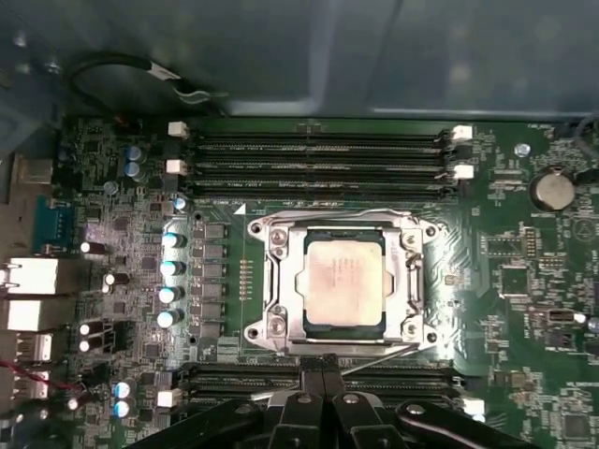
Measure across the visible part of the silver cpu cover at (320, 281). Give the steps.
Actual size ≈ 8.3 cm
Endpoints: (264, 280), (423, 283)
Size in the image = √((423 - 264)² + (283 - 280)²) = 159 px
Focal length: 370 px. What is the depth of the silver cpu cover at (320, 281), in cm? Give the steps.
Depth = focal length × actual size / size in the image = 370 × 8.3 / 159 = 19.3 cm
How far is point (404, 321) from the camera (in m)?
0.191
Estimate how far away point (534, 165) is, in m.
0.204
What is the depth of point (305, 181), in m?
0.203
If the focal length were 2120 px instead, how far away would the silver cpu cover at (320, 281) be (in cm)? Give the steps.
Depth = focal length × actual size / size in the image = 2120 × 8.3 / 159 = 110.7 cm
